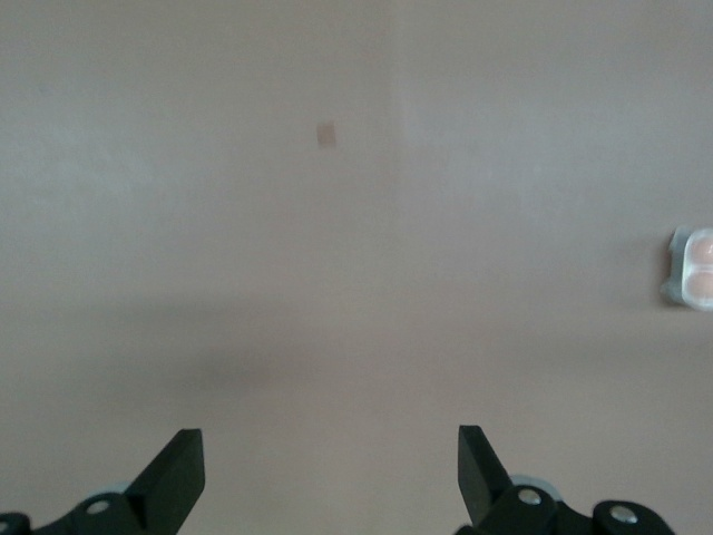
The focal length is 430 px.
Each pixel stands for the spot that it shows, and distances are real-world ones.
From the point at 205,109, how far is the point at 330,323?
330mm

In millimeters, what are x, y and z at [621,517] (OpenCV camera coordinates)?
(57, 54, 94)

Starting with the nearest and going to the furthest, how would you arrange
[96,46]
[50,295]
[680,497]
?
[96,46], [50,295], [680,497]

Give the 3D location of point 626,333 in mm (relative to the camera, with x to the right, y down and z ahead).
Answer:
(379, 88, 609)

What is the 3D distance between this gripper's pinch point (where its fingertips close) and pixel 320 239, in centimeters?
43.9

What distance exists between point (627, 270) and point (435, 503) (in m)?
0.43

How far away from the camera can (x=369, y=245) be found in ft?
1.93

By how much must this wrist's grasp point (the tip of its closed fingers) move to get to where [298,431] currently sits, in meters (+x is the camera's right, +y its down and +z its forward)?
(-0.079, 0.167, 0.456)

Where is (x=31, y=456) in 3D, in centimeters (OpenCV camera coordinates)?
(-47.3, 26.6, 61.8)

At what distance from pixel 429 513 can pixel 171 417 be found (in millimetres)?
403

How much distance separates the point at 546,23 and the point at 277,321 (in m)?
0.53

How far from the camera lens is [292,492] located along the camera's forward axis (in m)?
0.63

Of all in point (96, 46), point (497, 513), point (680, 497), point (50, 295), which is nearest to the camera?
point (497, 513)

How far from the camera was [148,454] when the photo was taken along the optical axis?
61.9 centimetres

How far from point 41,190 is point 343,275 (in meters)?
0.42

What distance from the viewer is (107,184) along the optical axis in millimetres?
574

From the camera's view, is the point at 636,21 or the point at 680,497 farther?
the point at 680,497

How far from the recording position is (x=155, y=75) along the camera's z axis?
1.830ft

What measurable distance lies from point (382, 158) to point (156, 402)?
1.530ft

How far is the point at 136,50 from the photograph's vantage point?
55.4 centimetres

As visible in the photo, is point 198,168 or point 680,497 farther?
point 680,497

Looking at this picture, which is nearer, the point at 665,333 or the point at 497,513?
the point at 497,513

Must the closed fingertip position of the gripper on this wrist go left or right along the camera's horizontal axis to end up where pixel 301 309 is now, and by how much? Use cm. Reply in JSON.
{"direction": "left", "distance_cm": 7.1}

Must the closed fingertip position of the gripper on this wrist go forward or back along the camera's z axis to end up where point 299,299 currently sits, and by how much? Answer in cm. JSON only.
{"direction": "forward", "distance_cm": 43.3}

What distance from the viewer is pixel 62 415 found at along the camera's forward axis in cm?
61.2

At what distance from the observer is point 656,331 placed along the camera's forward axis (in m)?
0.61

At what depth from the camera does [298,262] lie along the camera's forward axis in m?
0.59
